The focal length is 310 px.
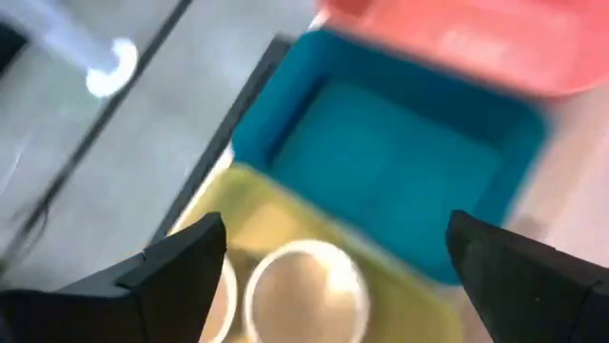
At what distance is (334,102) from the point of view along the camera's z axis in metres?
0.290

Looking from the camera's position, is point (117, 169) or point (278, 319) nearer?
point (278, 319)

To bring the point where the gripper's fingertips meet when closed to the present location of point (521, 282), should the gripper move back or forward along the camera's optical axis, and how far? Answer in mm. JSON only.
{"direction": "back", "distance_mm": 37}

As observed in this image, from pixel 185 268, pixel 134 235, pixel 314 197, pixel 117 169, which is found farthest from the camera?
pixel 117 169

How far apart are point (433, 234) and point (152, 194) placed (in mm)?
1225

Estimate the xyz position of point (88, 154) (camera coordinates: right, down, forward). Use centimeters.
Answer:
(-98.9, -9.0, 138.6)

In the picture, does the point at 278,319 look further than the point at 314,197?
No

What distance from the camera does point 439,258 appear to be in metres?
0.232

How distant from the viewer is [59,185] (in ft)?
4.540

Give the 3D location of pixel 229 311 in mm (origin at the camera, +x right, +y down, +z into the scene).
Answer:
(-36, 64, 145)

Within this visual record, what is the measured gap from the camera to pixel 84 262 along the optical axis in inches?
48.68

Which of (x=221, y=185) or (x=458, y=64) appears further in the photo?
(x=221, y=185)

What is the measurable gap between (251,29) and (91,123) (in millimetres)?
876

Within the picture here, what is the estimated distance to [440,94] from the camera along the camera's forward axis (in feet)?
0.767

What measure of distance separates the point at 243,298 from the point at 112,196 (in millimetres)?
1375

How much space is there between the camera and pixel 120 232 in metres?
1.226

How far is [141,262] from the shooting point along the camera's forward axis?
69 millimetres

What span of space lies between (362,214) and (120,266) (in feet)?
0.680

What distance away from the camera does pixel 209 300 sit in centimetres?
9.1

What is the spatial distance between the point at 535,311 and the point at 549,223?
0.653 ft

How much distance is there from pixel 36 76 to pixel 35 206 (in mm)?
752

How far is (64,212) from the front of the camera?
4.379 ft

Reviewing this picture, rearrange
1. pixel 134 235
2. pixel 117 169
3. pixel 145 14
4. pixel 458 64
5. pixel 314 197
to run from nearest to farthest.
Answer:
pixel 458 64, pixel 314 197, pixel 134 235, pixel 117 169, pixel 145 14

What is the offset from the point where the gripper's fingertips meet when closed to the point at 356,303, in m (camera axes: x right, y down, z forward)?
(0.012, 0.038, 0.026)

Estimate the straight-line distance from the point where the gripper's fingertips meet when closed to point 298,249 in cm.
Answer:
4.4

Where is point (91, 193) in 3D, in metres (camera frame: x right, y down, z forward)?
(-0.931, 0.083, 1.322)

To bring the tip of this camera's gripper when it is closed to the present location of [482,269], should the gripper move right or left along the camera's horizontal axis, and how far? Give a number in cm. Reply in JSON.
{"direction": "right", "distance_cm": 3.9}
